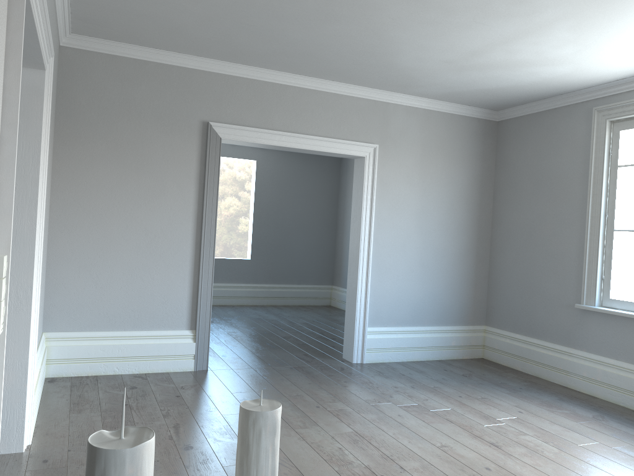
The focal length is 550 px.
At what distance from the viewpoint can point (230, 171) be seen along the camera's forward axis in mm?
11455

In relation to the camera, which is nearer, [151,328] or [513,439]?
[513,439]

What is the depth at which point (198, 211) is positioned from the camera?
15.9ft

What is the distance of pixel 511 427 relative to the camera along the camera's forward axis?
3.85m

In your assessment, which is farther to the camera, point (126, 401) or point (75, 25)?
point (75, 25)

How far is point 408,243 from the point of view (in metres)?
5.74

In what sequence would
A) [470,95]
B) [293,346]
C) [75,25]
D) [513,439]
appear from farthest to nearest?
[293,346]
[470,95]
[75,25]
[513,439]

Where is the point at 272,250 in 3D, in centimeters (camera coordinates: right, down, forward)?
(-76, 28, 940)

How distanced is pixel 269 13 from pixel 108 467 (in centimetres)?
384

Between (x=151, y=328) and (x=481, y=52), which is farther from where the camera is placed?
(x=151, y=328)

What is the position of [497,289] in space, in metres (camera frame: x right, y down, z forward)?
(1.98, 0.60, 6.03)

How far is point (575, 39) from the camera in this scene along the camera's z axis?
3.84m

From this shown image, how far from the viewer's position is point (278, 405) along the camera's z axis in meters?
0.33

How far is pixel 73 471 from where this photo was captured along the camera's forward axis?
2.78 m

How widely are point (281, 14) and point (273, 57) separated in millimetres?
952

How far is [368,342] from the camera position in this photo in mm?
5527

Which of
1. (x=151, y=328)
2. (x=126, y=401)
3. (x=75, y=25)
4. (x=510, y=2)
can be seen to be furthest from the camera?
(x=151, y=328)

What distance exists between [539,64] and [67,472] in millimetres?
4318

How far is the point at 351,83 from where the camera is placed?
529cm

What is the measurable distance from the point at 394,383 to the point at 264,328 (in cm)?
267

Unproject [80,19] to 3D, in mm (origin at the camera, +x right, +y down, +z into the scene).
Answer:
(-1739, -1576, 4031)

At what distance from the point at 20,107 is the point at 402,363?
4.15 metres

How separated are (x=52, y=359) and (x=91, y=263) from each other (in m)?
0.81
